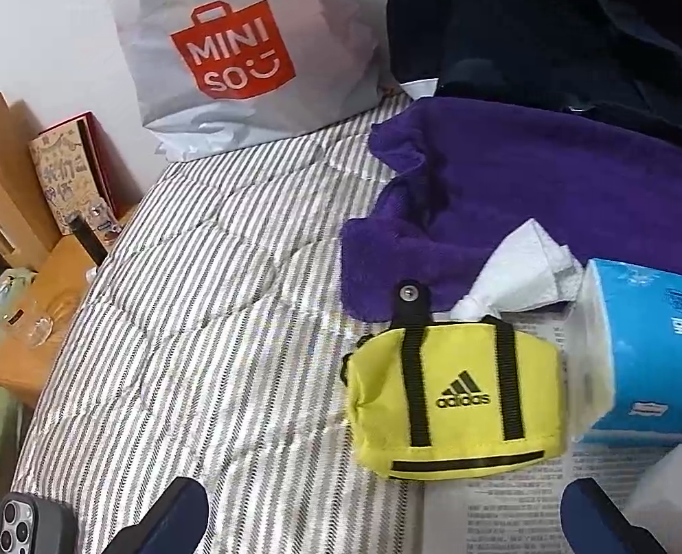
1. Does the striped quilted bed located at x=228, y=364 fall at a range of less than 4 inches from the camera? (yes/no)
No
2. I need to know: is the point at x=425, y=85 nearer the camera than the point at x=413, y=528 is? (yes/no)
No
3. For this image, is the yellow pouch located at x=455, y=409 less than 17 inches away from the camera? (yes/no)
Yes
